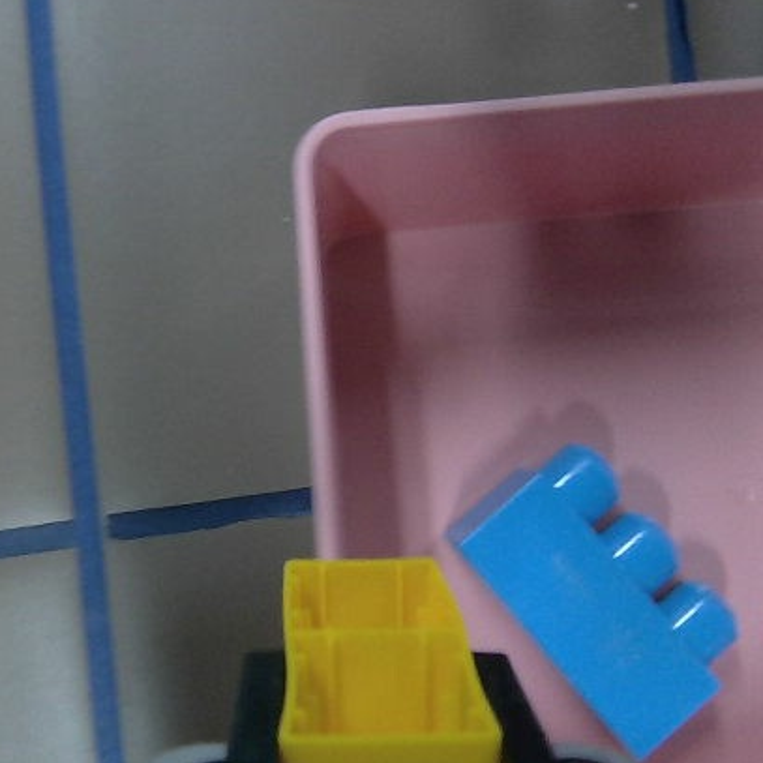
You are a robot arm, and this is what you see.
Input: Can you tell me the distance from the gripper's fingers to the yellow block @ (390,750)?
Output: 1.6 in
